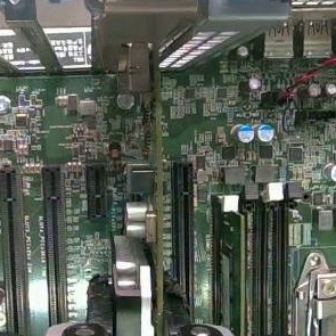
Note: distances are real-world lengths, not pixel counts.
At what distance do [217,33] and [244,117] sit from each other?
0.102 metres

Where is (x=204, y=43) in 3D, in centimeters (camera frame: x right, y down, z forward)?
(1.1, -3.9, 14.1)

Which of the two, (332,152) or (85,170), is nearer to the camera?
(85,170)

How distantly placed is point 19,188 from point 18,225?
18mm

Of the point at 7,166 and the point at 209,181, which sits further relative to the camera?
the point at 209,181

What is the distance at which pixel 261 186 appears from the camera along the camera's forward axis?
0.721ft

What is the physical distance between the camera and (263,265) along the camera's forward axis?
0.230 meters

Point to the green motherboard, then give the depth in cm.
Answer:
[295, 141], 22.8 cm

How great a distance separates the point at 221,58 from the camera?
21.7cm

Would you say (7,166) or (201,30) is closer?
(201,30)

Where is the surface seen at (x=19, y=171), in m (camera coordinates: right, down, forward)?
(-0.070, 0.002, 0.206)

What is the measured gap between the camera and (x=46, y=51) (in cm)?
14.9

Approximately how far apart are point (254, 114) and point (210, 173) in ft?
0.117

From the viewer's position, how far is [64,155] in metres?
0.210

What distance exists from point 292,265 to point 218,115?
8.3 centimetres

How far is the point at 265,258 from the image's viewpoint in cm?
23.0

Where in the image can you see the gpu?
(134,305)

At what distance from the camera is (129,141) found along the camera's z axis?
0.215 metres

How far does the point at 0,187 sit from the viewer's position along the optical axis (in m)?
0.204
